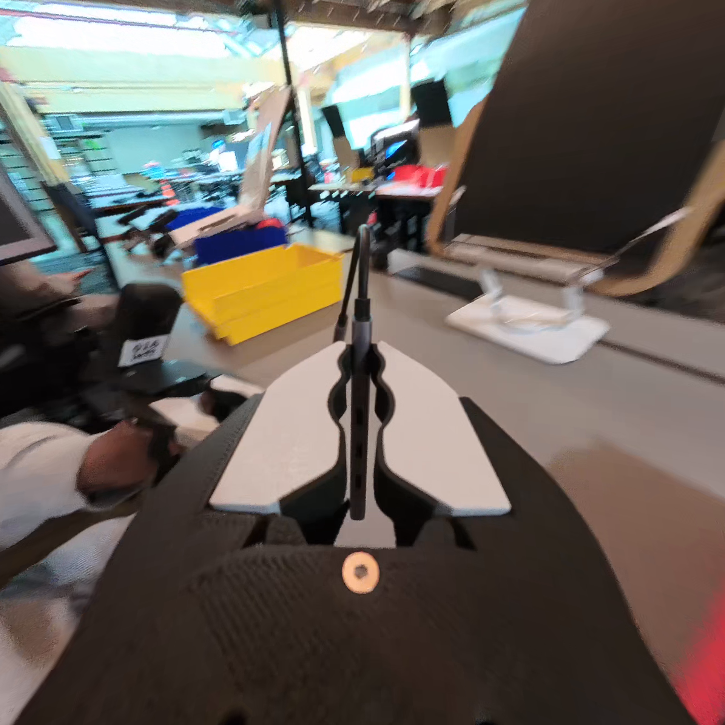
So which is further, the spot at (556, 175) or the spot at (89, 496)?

spot at (556, 175)

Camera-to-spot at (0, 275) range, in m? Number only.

0.794

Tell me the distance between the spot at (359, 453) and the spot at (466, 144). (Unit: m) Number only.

0.540

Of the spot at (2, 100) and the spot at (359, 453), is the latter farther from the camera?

no

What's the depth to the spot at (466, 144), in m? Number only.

0.482

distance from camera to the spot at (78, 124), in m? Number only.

4.706

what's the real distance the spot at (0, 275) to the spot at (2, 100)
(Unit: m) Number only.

5.698

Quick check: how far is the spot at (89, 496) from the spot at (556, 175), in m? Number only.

0.632

